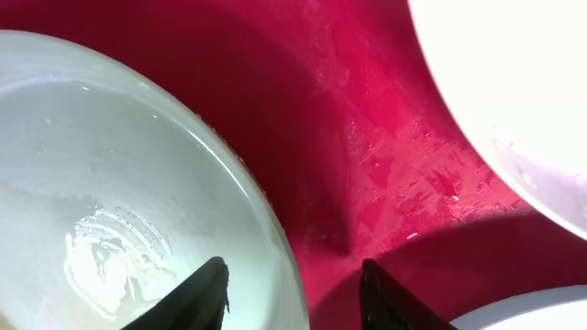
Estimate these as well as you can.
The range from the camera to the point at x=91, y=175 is 5 in.
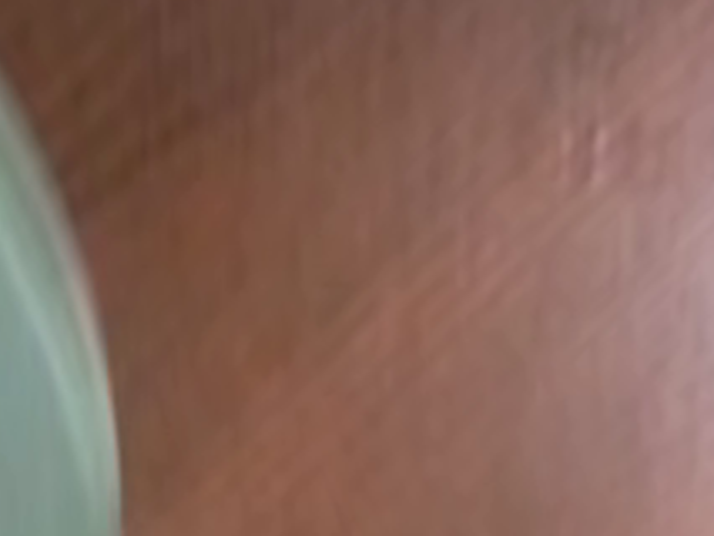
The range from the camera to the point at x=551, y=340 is 5 in.
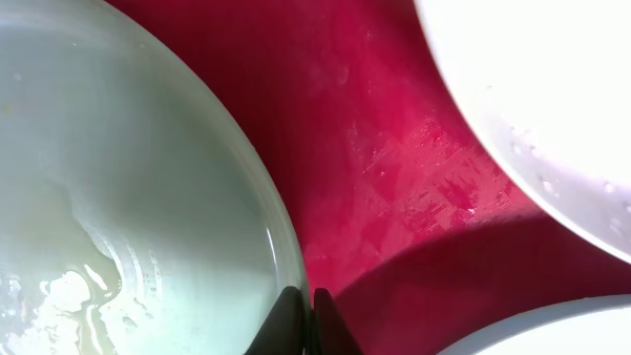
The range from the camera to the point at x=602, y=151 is 3 in.
